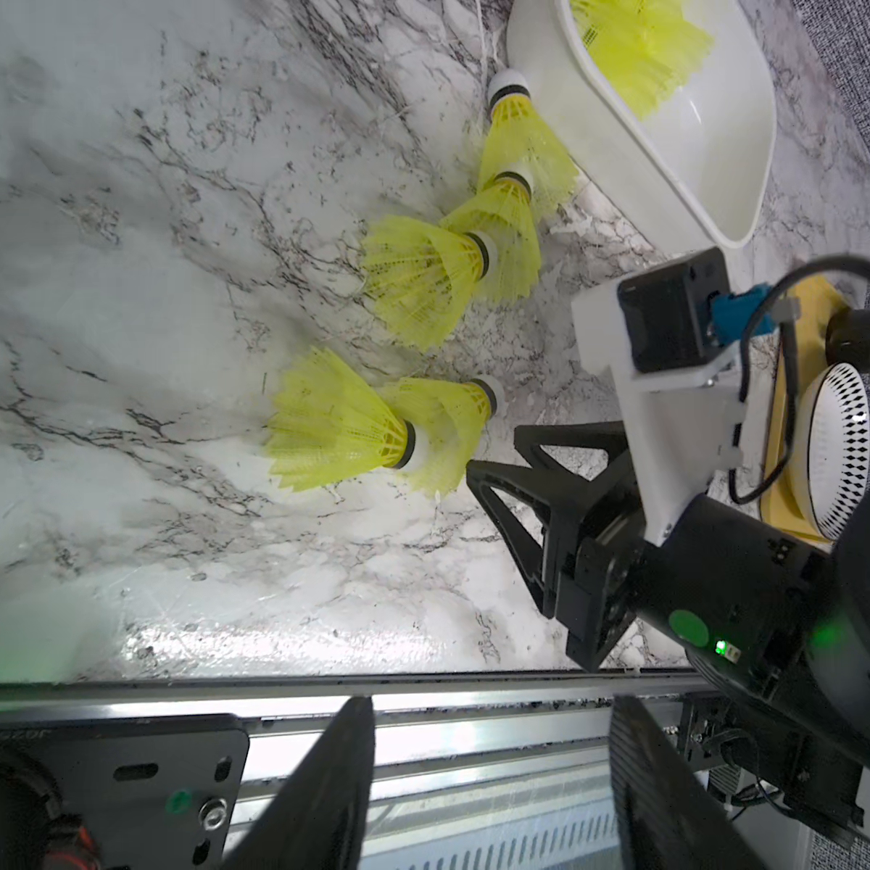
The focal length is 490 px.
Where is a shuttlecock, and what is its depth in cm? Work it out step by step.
Pixel: (525, 149)
Edges: (479, 170), (550, 129)
Size in the image = sqrt((550 - 479)^2 + (170 - 129)^2) = 82 px
True size: about 5.1 cm
Distance = focal length * true size / size in the image = 490 * 5.1 / 82 = 30.5 cm
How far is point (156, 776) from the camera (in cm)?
21.3
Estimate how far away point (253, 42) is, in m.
0.229
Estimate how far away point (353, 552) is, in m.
0.272
